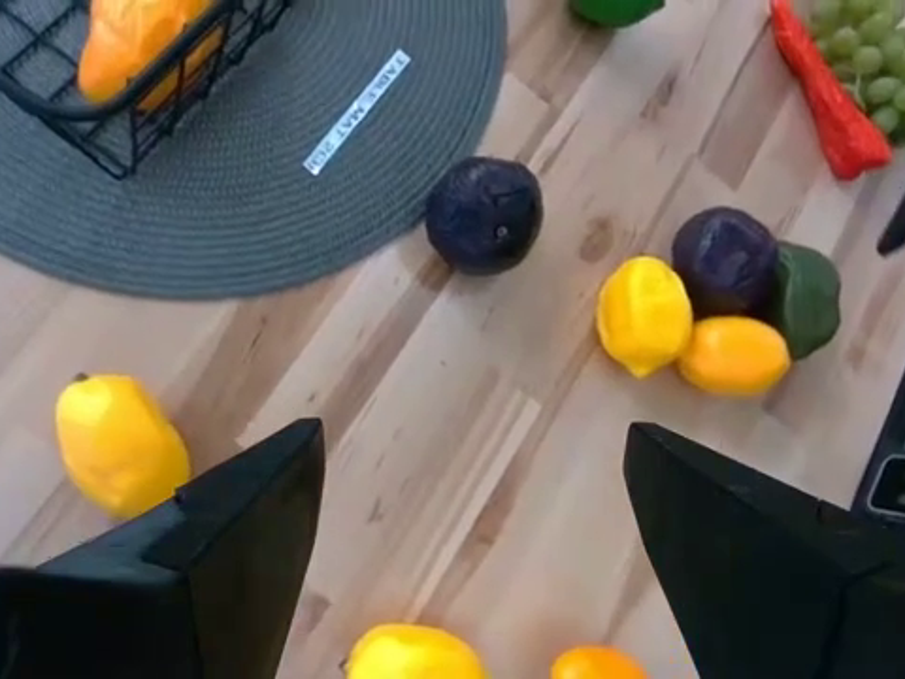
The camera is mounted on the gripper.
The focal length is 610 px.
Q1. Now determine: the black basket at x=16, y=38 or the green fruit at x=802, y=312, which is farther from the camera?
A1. My answer is the green fruit.

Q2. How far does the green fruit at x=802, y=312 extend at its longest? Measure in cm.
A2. Looks like 6.8 cm.

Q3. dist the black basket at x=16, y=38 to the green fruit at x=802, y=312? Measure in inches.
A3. Just about 18.1 in.

